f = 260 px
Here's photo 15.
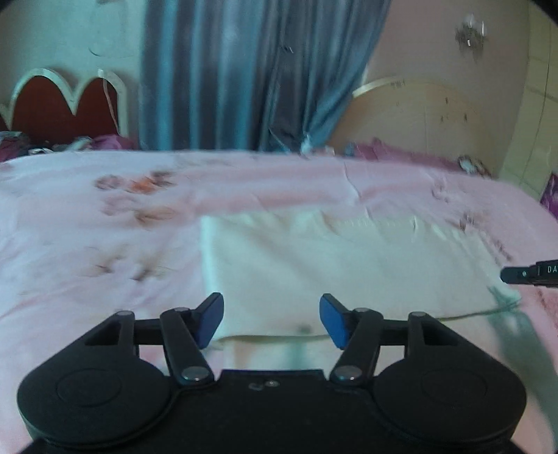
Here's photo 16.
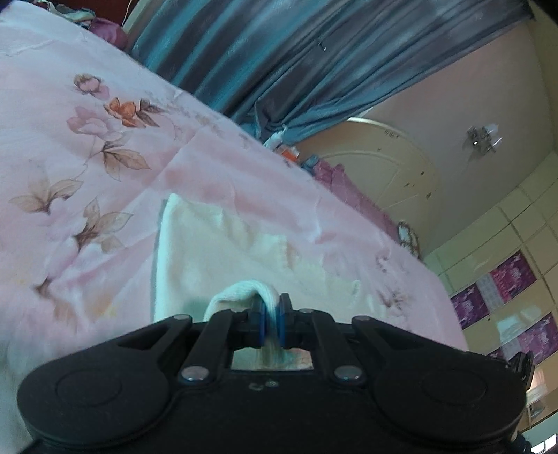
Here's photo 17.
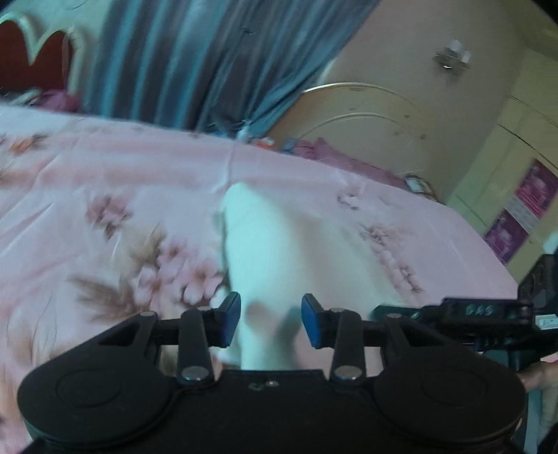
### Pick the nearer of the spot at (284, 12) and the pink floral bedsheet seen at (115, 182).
The pink floral bedsheet seen at (115, 182).

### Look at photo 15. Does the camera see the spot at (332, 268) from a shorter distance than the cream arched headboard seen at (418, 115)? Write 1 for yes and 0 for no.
1

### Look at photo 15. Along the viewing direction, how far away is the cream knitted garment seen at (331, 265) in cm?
26.3 cm.

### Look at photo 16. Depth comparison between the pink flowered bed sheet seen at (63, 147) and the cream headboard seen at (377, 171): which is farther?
The cream headboard.

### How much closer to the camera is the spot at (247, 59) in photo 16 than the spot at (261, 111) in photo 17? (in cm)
25.0 cm.

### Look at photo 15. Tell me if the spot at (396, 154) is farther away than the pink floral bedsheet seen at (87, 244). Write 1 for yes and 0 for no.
1

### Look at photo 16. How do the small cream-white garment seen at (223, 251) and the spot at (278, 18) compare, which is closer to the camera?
The small cream-white garment seen at (223, 251).

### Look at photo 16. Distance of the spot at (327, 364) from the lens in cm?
6.5 cm.

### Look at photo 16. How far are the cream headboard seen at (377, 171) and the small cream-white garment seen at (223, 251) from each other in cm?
177.4 cm.

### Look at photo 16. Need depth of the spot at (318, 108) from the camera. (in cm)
138.4 cm.

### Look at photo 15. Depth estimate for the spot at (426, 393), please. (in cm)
4.7 cm.

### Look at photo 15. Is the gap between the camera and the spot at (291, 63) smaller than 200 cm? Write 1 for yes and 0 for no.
1

